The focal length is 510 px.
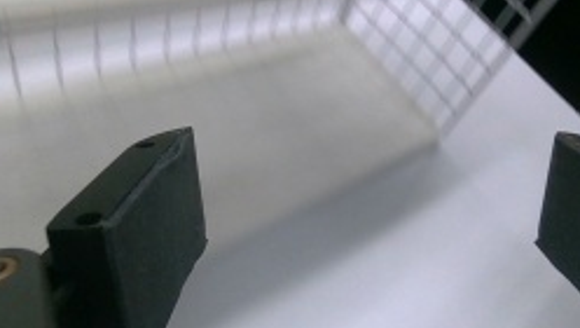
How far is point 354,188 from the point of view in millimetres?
382

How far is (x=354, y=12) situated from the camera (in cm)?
52.3

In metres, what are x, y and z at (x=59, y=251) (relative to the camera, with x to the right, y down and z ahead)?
(-0.032, 0.012, 0.074)

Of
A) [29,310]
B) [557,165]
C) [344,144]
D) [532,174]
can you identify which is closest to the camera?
[29,310]

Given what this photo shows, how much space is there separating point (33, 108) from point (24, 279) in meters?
0.287

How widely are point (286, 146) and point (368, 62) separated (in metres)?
0.153

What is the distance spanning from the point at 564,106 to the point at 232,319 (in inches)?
18.88

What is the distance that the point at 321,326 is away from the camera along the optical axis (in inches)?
12.11

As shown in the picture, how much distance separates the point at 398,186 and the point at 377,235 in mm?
55

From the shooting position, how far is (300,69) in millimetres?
435

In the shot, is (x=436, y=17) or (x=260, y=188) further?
(x=436, y=17)

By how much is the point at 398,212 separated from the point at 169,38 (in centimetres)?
22.3

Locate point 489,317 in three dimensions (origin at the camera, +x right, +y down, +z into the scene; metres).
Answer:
(0.145, 0.111, 0.351)

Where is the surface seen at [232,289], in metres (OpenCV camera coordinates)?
(-0.033, 0.075, 0.305)

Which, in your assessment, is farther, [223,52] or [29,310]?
[223,52]

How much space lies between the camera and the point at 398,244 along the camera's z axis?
0.364m

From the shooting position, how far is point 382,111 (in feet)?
1.436

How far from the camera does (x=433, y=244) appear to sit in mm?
375

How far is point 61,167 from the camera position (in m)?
0.305

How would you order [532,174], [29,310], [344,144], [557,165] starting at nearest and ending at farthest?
[29,310], [557,165], [344,144], [532,174]

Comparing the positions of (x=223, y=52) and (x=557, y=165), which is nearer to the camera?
(x=557, y=165)

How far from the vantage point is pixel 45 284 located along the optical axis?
70mm

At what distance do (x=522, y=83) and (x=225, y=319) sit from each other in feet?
1.491
